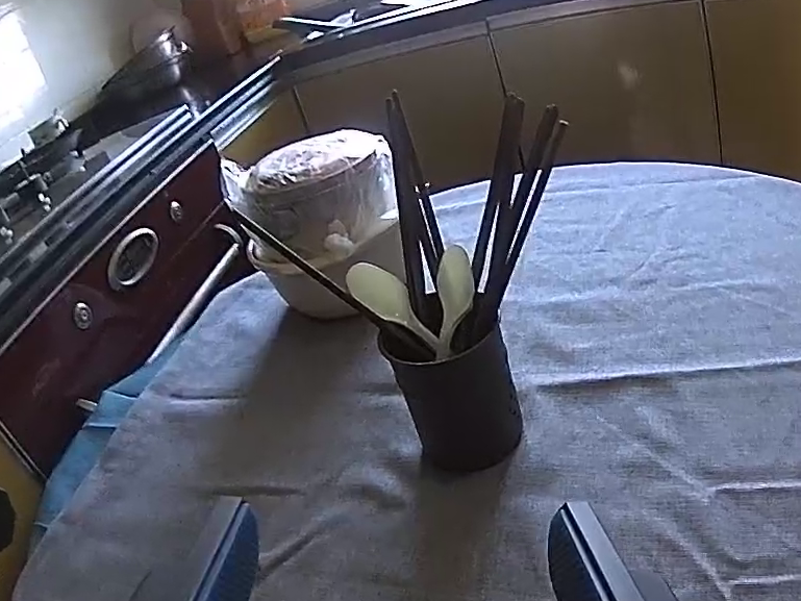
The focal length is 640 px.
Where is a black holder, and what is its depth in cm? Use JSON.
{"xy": [464, 399], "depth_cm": 39.9}
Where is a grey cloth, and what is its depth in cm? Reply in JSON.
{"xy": [747, 361], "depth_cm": 43.0}
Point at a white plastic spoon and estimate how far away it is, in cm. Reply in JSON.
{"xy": [376, 286], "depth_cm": 42.1}
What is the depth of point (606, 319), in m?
0.522
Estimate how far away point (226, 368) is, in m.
0.642
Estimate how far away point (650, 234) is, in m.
0.603
